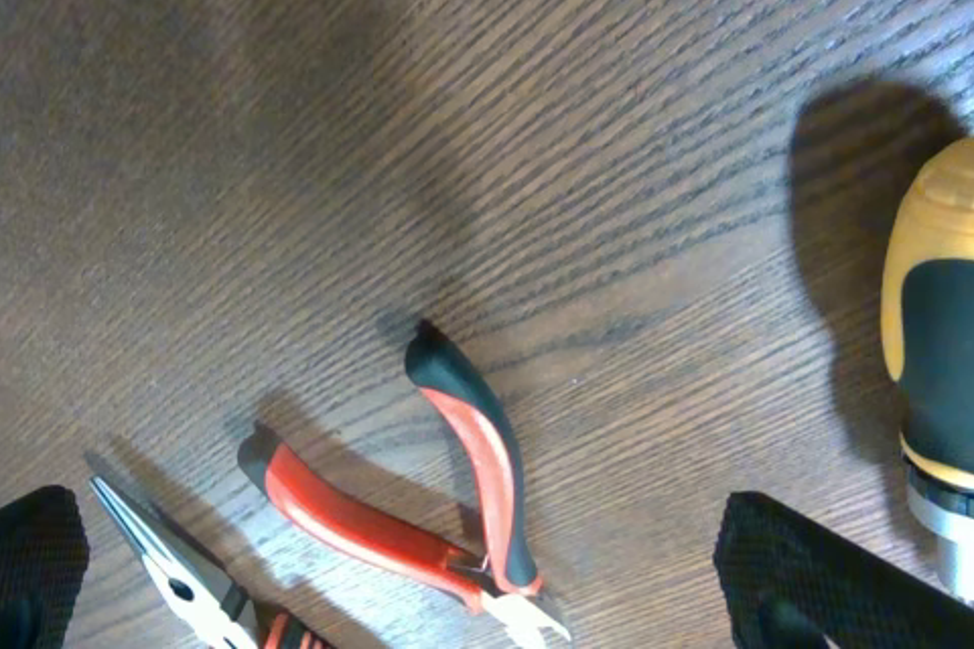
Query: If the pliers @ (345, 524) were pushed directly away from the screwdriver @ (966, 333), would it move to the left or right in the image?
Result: left
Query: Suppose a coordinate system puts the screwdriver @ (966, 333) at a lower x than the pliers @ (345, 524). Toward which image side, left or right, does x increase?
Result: left
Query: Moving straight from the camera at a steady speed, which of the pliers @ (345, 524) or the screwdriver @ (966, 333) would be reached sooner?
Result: the screwdriver
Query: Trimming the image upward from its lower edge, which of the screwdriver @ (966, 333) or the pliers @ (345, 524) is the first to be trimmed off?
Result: the pliers
